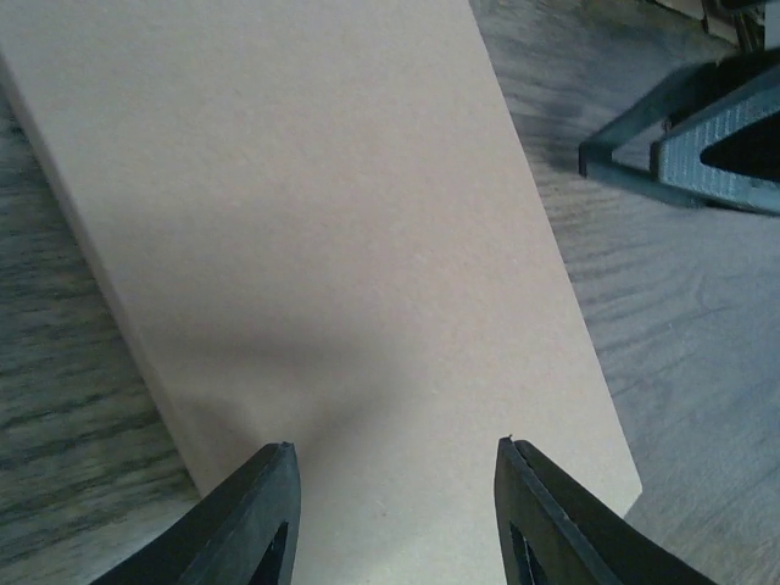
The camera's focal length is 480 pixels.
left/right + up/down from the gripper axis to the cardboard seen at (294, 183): The alignment correction needed for the cardboard seen at (294, 183) in the gripper's frame is 25 mm left and 48 mm up.
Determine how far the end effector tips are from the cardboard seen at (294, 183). From the fingertips, the distance to the cardboard seen at (294, 183) comes to 70 mm.
